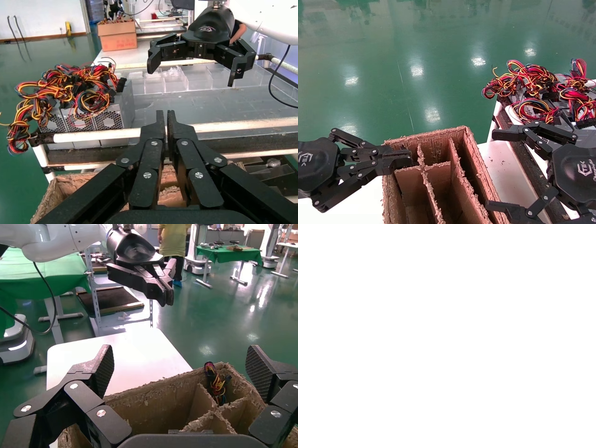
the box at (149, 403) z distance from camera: 0.47 m
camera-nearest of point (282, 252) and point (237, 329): point (237, 329)
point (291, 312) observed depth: 3.11 m
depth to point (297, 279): 4.69 m
